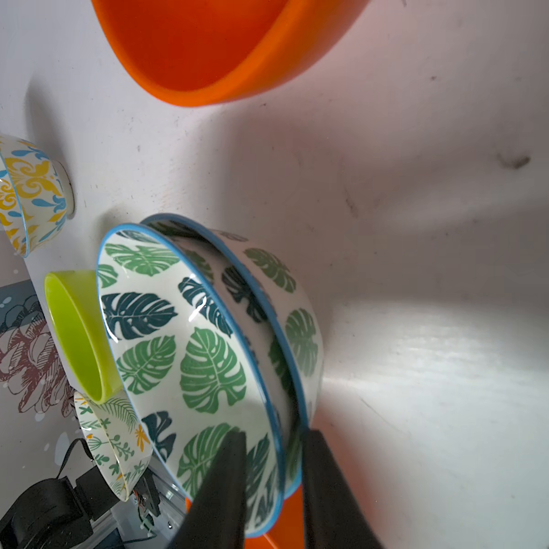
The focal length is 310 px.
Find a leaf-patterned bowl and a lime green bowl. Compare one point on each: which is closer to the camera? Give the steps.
Leaf-patterned bowl: pixel (186, 364), depth ~ 17.1 cm
Lime green bowl: pixel (70, 287), depth ~ 23.0 cm
Depths: 17.1 < 23.0
Answer: leaf-patterned bowl
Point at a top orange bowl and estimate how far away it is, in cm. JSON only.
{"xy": [186, 50], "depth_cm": 10.4}
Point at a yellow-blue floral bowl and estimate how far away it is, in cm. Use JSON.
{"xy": [28, 180], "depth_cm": 27.7}
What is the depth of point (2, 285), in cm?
63.8
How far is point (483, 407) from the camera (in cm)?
11.3
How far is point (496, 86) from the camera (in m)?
0.09
